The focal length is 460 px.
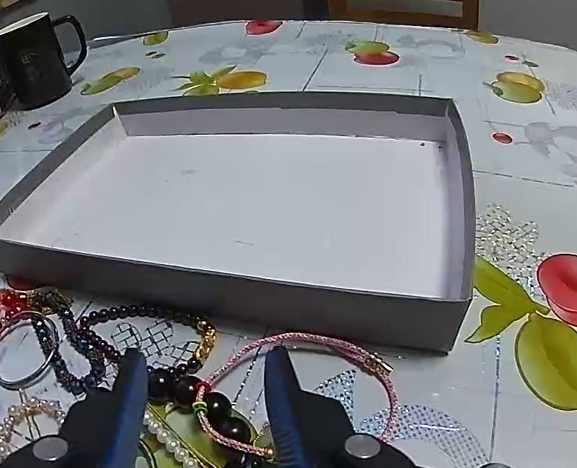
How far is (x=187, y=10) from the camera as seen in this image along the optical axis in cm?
112.7

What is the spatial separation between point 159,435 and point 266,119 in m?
0.256

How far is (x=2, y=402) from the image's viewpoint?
0.191 meters

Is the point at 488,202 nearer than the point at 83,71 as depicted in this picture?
Yes

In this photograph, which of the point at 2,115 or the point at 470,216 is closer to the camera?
the point at 470,216

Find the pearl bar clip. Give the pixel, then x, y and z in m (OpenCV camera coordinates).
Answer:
[182,452], at (-0.040, 0.088, 0.166)

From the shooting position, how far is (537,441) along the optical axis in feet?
0.520

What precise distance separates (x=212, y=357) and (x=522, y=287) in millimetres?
166

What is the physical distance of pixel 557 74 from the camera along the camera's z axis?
1.443ft

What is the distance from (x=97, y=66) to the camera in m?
0.612

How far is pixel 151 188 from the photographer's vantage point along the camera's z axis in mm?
325

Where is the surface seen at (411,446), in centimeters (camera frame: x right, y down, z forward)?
(5.3, 8.4, 16.7)

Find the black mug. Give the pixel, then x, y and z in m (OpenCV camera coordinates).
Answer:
(39, 61), at (-0.304, -0.225, 0.489)

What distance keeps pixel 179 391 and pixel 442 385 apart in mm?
115

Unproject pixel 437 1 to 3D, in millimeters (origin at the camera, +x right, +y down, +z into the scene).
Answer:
(413, -598, 1048)

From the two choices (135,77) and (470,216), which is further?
(135,77)

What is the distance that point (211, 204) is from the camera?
0.989ft

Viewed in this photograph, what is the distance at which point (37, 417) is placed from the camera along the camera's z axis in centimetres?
18.4

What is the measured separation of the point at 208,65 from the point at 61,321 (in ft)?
1.297
